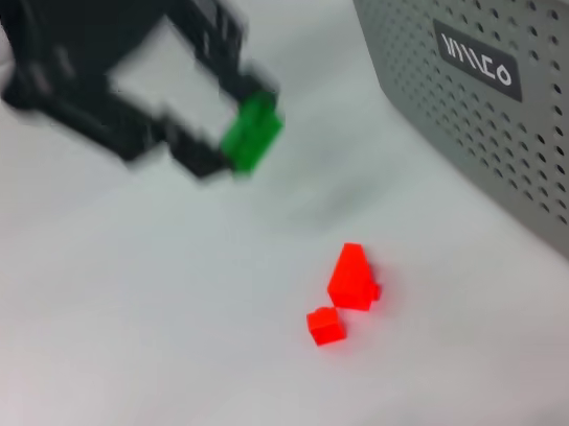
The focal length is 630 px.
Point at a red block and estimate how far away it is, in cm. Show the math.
Position in the image: (325, 326)
Endpoints: (319, 308), (331, 342)
Size in the image = sqrt((331 - 319)**2 + (342 - 308)**2) = 36 px
Actual size ~ 1.7 cm
Distance = focal length * actual size / size in the image = 630 * 1.7 / 36 = 29.8 cm
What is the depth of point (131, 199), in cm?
45.6
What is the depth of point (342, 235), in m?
0.358
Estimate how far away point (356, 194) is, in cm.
37.6
